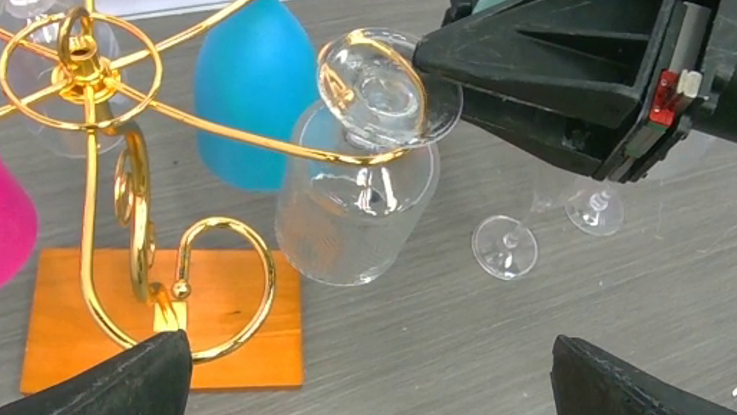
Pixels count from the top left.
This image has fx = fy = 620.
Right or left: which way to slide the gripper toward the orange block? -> left
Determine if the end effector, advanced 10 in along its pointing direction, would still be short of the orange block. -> no
